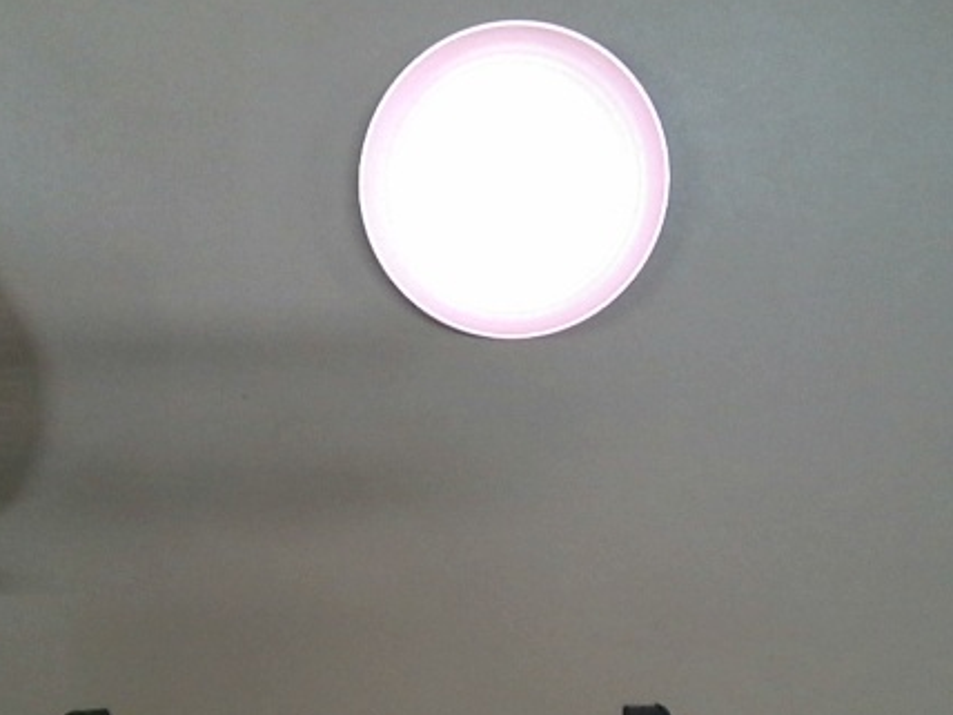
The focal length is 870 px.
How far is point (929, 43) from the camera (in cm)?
53.8
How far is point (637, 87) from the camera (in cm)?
52.7
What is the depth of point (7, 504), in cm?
63.8
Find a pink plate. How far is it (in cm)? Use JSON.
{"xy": [513, 150], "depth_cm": 55.5}
